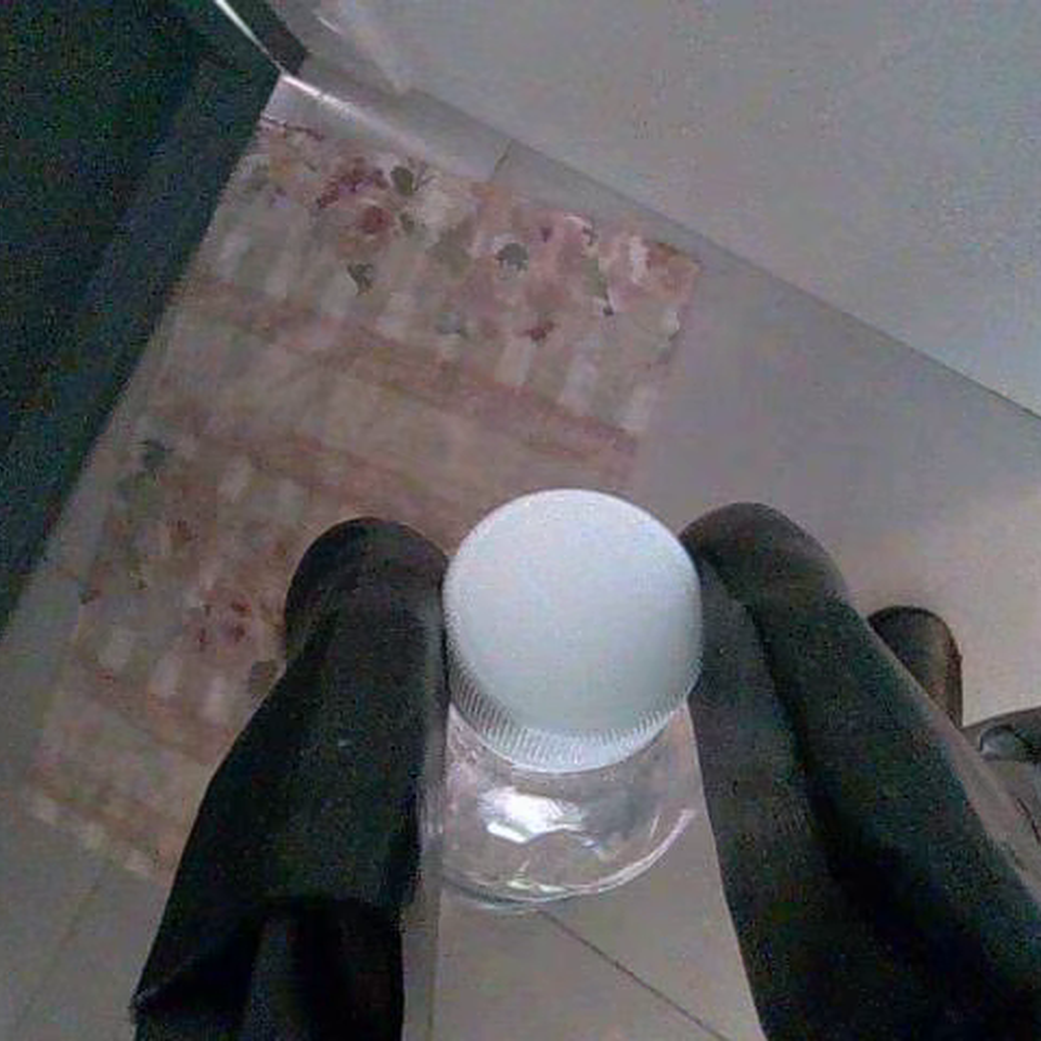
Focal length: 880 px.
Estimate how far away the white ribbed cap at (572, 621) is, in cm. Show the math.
Physical span ~ 3.0 cm
Opposite edges: (572, 491), (572, 768)
Span in the image = 768 - 491 = 277 px
Distance from the camera = focal length * physical span / span in the image = 880 * 3.0 / 277 = 9.5 cm
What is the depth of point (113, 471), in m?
0.765
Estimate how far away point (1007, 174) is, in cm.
39.3
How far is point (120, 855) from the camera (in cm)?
76.8
